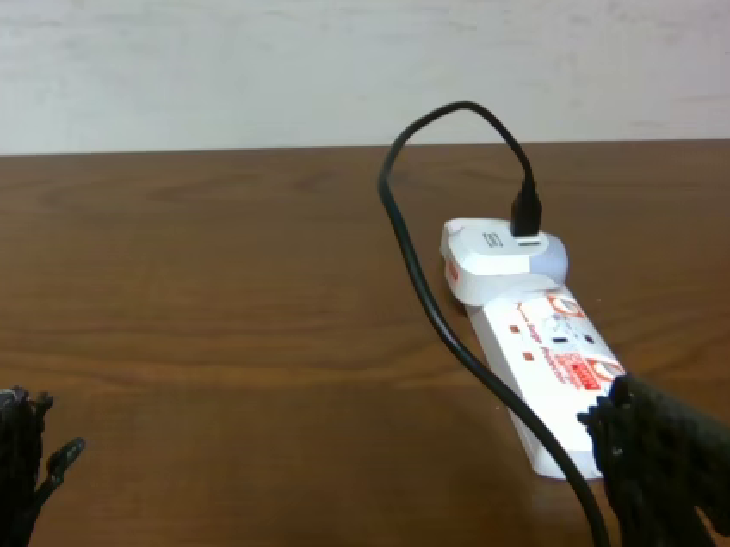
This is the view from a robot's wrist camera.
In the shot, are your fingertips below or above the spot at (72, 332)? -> below
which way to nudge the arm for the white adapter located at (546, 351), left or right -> right
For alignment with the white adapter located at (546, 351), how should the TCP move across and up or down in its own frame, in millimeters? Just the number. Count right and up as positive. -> [129, -112]
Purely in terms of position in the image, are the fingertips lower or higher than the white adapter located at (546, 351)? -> lower
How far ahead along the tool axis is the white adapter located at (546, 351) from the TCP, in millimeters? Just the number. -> 177
